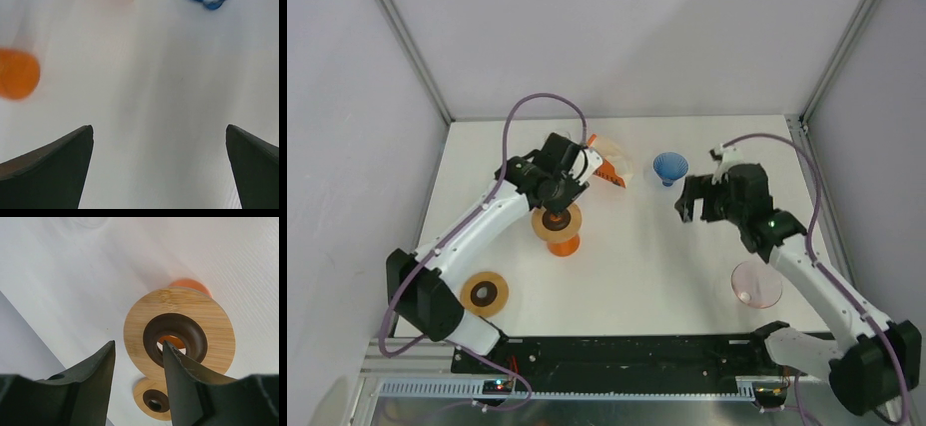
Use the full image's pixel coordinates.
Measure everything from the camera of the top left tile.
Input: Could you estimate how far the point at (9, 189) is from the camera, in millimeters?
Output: Looks like 71 mm.
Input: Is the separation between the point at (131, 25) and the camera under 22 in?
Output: yes
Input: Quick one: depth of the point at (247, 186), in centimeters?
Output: Estimated at 10.7 cm.
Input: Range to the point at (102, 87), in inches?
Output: Close to 14.6 in.
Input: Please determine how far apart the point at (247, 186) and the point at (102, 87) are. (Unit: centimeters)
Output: About 29.4 cm, straight-line.
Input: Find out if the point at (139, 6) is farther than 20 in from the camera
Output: no
